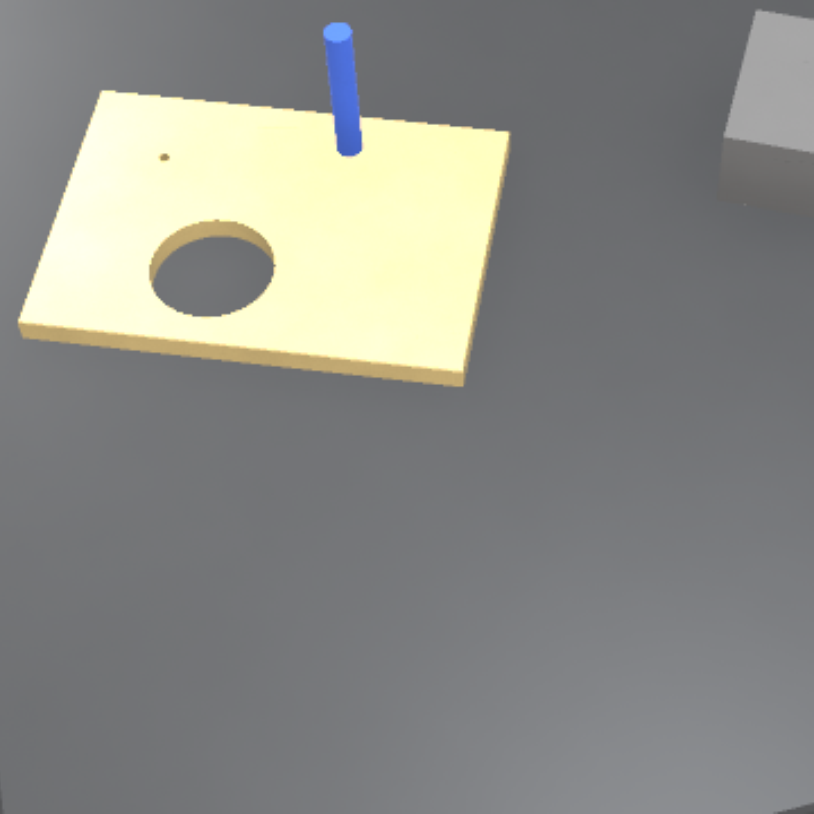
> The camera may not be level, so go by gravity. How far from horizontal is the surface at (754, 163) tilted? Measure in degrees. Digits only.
90
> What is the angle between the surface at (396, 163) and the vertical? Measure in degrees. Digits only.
90
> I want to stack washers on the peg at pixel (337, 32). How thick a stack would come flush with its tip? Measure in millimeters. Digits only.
63
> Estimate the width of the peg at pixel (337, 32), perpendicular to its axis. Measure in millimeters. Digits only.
10
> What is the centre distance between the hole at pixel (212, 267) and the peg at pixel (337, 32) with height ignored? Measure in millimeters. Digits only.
79
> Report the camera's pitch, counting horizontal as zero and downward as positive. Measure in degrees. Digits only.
54
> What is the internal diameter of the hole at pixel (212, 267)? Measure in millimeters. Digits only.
48
